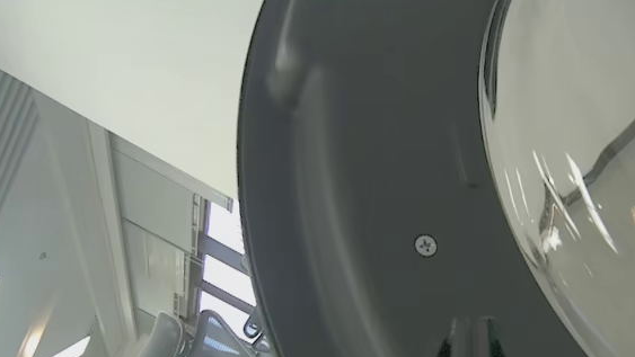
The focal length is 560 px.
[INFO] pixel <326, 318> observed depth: 17 cm
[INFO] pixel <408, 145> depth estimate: 18 cm
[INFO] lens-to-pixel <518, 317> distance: 16 cm
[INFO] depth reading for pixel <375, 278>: 16 cm
